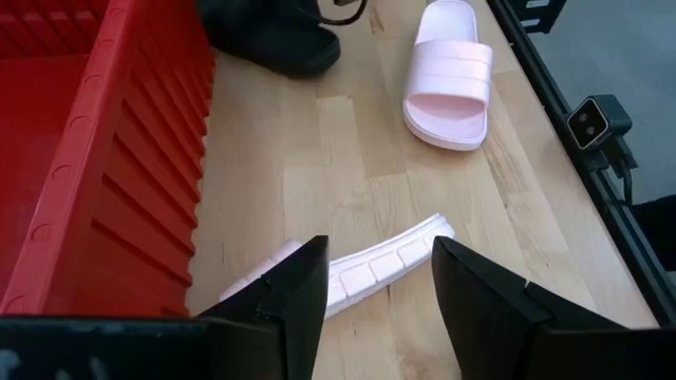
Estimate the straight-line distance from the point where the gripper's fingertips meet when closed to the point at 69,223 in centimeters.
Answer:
14.6

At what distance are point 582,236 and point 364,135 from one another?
0.851 feet

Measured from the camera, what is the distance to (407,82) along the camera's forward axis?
1.368ft

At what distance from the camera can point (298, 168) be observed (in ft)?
1.331

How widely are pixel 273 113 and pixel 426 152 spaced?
0.668 feet

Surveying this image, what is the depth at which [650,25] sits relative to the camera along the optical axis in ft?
5.877

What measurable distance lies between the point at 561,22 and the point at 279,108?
6.783 ft

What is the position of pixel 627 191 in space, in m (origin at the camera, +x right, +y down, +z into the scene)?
(0.298, -0.002, 0.351)

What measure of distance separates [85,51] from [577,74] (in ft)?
6.426

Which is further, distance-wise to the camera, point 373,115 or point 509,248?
point 373,115

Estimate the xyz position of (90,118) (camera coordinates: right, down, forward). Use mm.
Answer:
(-138, -41, 186)

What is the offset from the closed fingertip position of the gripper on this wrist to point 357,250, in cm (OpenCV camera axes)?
(0.7, 4.0, 24.3)

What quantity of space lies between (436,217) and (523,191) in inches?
5.87

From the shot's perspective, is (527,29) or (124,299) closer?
(124,299)

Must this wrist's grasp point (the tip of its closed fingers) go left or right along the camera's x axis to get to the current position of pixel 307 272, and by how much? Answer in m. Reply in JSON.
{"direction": "left", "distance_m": 0.018}

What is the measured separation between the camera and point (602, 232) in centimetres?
35.1

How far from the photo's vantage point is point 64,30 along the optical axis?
18.64 inches

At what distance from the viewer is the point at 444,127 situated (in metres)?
0.394

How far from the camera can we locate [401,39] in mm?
506

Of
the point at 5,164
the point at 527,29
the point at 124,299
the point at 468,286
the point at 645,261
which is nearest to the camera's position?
the point at 468,286

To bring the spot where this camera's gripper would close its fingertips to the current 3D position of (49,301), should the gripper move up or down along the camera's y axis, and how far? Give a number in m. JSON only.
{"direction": "down", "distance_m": 0.027}

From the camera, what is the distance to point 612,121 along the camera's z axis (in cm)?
34.6

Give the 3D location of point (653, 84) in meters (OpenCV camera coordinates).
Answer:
(1.474, -0.511, 1.597)

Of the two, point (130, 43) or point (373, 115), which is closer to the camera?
point (130, 43)

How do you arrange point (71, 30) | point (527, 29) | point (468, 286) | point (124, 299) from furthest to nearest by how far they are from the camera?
point (527, 29) → point (71, 30) → point (124, 299) → point (468, 286)

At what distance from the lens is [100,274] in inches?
7.78

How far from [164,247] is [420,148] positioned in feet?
0.959
